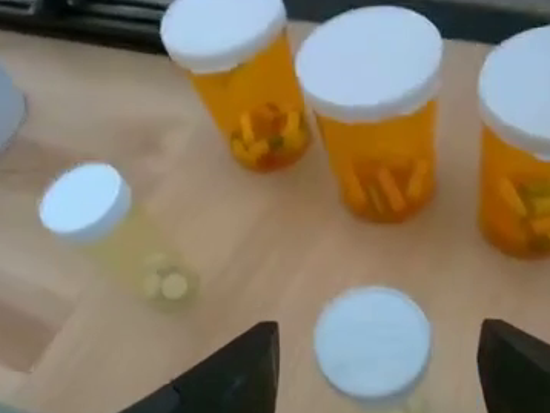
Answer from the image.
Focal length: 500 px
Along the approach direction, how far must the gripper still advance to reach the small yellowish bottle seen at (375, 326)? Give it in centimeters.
0.6 cm in the pointing direction.
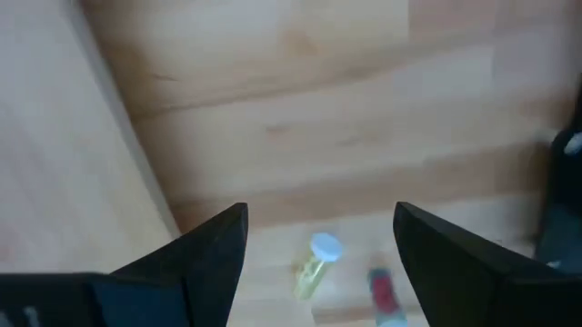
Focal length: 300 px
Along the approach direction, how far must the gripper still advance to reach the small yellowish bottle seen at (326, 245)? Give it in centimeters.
13.1 cm in the pointing direction.
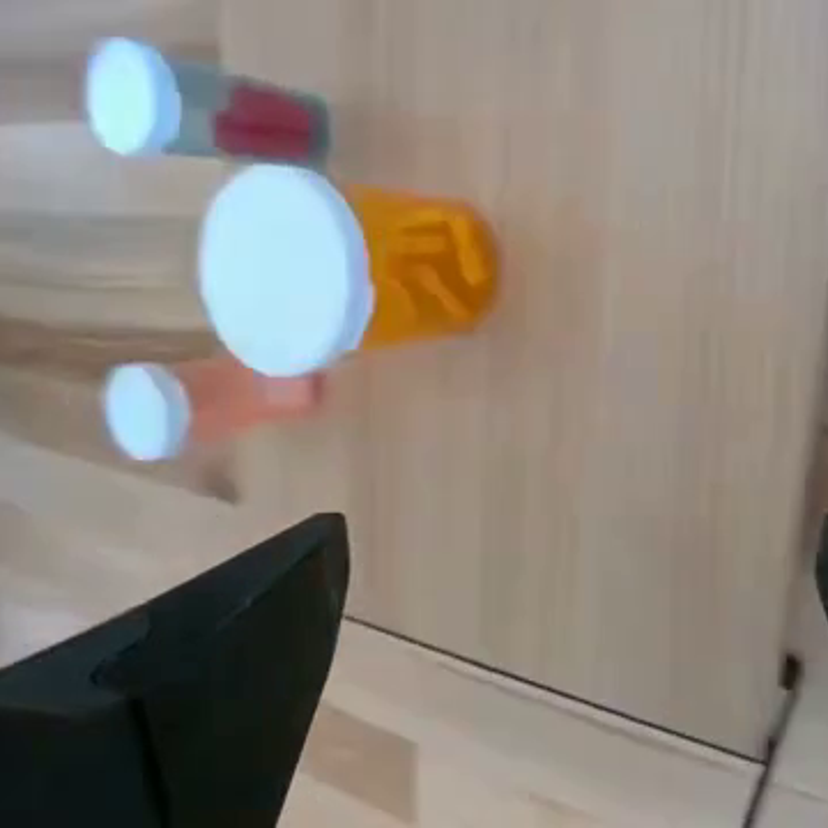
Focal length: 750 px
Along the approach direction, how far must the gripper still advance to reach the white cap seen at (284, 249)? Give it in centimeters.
6.8 cm in the pointing direction.
